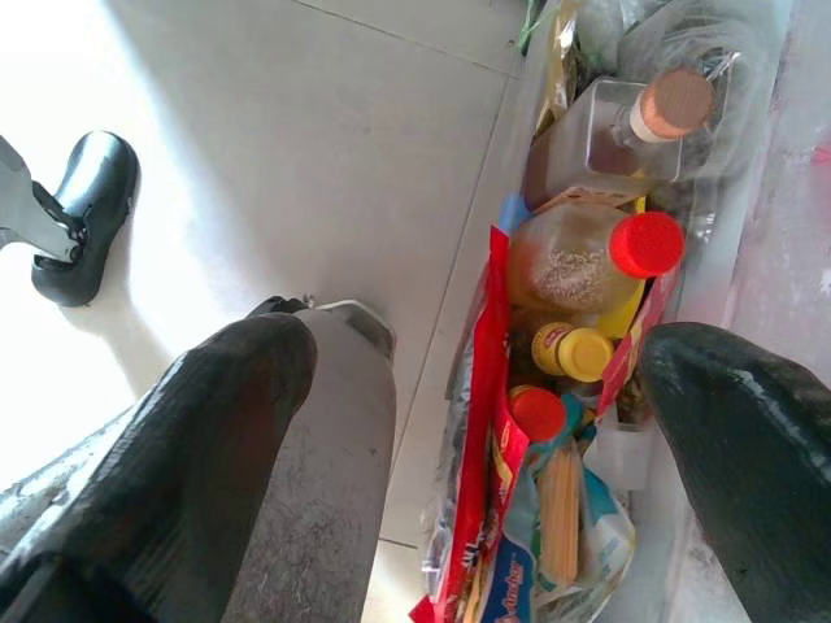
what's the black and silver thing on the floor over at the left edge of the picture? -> a wheel, like a caster
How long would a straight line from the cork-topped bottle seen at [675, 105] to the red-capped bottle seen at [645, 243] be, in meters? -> 0.078 m.
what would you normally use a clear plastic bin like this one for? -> storing and organizing things
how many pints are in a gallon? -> there are 8 pints in a gallon.
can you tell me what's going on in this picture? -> a gripper's dark fingers are reaching over a clear bin packed with bottles, jars and food packets, with a pale tiled floor beside it.
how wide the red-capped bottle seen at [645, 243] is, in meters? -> 0.077 m.
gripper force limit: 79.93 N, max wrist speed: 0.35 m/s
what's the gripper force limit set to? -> 79.93 N
